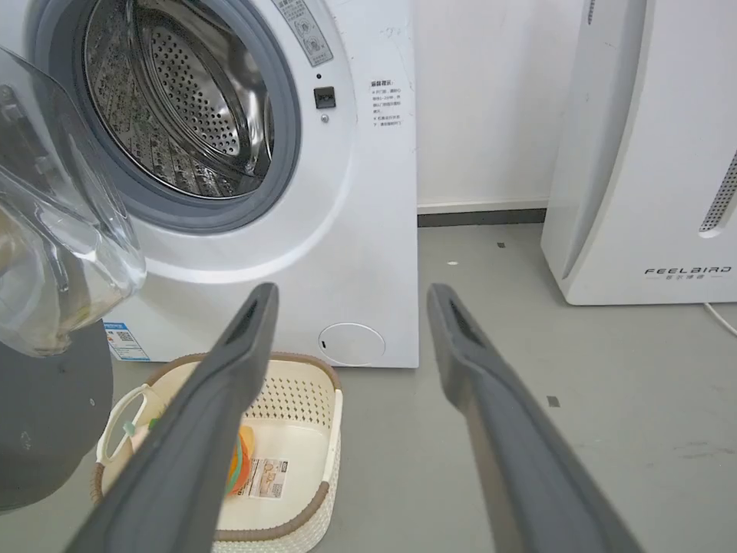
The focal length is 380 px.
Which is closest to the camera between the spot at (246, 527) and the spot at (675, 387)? the spot at (246, 527)
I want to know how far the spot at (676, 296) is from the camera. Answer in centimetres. 73.2 centimeters
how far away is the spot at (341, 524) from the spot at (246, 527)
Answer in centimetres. 13.0 centimeters
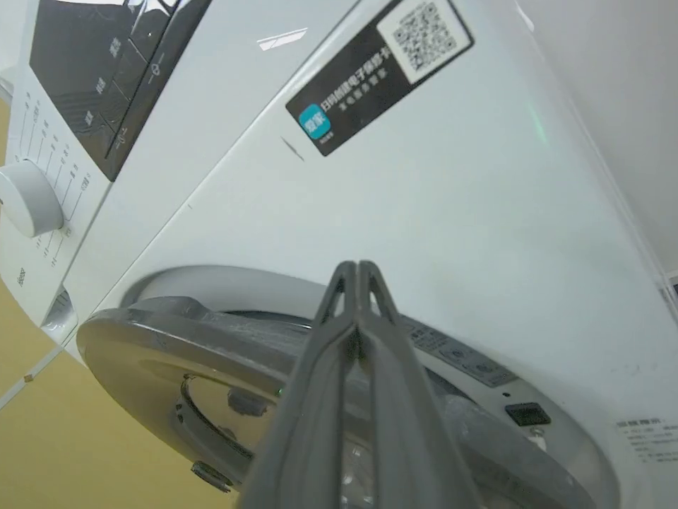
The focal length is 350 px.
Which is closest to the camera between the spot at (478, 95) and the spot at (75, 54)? the spot at (478, 95)
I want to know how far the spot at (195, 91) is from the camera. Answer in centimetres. 15.8 centimeters
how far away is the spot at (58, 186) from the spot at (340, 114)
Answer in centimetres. 24.0 centimeters
